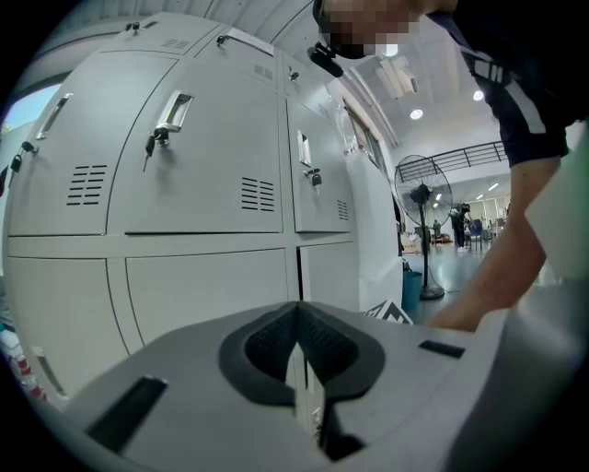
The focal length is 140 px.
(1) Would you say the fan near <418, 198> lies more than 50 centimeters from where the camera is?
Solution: Yes.
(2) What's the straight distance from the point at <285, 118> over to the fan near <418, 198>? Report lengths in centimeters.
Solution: Roughly 151.0 centimeters.
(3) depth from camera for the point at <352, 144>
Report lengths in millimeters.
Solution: Roughly 675 millimeters.
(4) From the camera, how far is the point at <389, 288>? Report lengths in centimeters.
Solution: Roughly 52.5 centimeters.
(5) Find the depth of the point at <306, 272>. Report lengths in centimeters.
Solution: Roughly 30.4 centimeters.
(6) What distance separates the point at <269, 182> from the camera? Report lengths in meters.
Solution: Roughly 0.262 meters.
